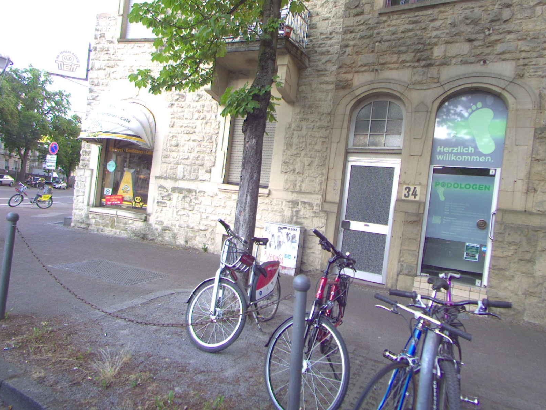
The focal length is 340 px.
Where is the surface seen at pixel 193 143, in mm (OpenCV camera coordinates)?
(-1993, -1483, 8441)

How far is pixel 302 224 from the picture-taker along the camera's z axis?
7188 mm

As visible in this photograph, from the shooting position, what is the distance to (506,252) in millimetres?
5502

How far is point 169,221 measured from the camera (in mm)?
8546

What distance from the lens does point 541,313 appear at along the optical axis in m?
5.26

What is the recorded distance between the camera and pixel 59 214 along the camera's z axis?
13538mm

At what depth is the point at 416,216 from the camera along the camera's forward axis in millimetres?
6138

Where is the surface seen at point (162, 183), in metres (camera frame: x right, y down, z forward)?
(-2.85, -0.54, 8.65)

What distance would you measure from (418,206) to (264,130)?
3.55 meters

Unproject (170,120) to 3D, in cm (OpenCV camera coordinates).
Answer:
(-266, -210, 874)

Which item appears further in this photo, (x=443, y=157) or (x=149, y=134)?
(x=149, y=134)

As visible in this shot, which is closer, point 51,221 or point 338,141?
point 338,141

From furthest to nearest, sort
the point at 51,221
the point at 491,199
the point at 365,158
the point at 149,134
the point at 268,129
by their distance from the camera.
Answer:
1. the point at 51,221
2. the point at 149,134
3. the point at 365,158
4. the point at 491,199
5. the point at 268,129

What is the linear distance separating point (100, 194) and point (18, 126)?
4378cm

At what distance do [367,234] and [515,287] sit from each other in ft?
8.26

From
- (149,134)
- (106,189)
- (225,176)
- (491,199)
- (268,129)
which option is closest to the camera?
(268,129)

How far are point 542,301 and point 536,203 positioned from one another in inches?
58.2

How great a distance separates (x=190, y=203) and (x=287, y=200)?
2.55 meters

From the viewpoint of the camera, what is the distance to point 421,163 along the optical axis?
6.24 metres

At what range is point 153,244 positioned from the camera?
8526mm

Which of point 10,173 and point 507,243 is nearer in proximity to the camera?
point 507,243

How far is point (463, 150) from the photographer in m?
6.12

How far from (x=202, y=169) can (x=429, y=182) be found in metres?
5.05
